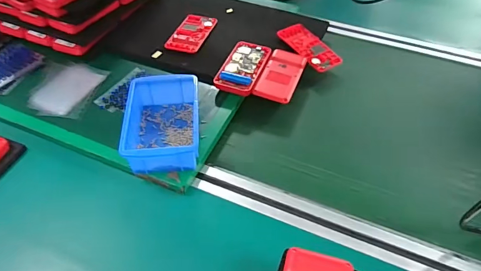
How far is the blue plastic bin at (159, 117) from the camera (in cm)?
50.3
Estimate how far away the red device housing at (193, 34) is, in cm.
67.3
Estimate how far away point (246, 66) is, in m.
0.591
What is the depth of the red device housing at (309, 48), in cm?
65.1
